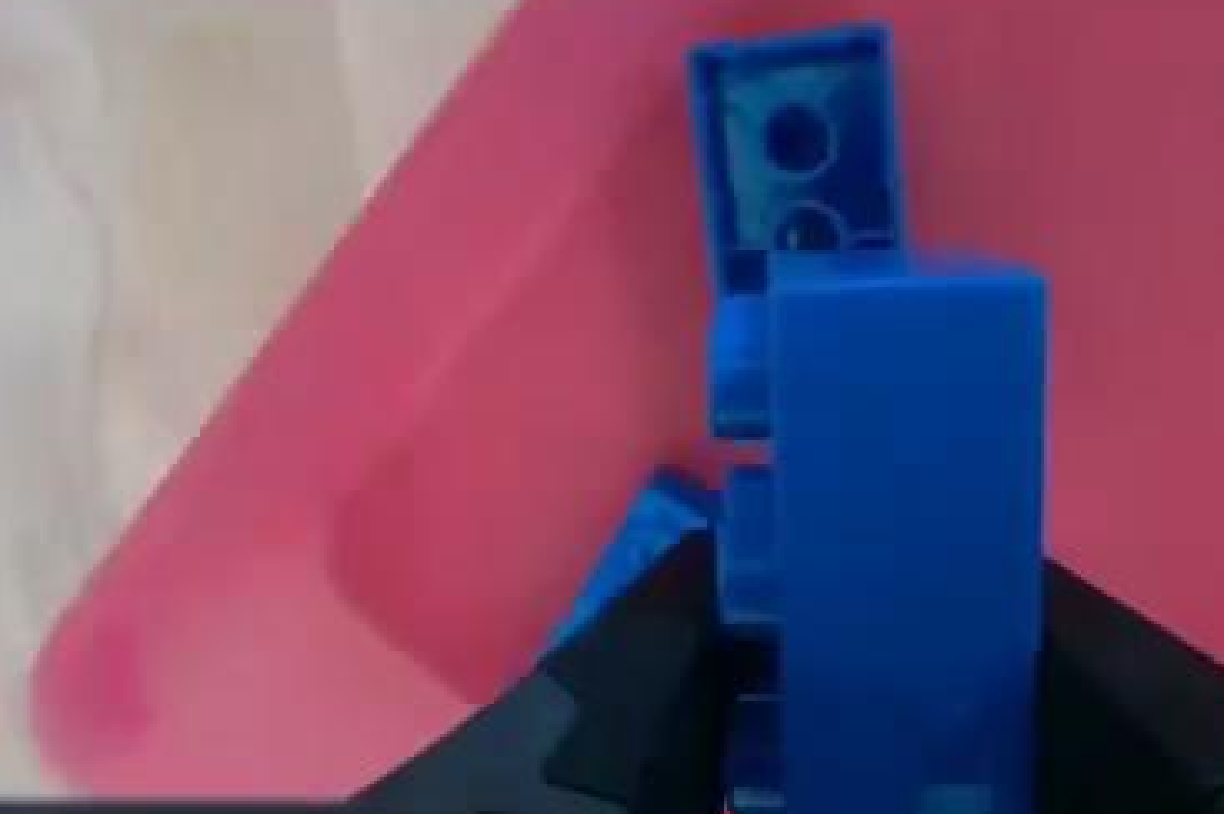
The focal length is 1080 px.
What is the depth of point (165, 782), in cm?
15.8
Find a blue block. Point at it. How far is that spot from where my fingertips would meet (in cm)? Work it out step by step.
Where the fingertips would meet: pixel (843, 596), depth ≈ 11.0 cm
Blue block: pixel (788, 95), depth ≈ 15.6 cm
Ahead = object depth - fingertip depth = 15.6 - 11.0 = 4.6 cm
Right of the fingertips ≈ -0.4 cm
Down from the fingertips ≈ -6.4 cm
Distance = √(ahead² + right² + down²) = √(4.6² + (-0.4)² + (-6.4)²) = 7.9 cm
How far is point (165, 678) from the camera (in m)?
0.168
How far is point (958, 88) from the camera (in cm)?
18.6
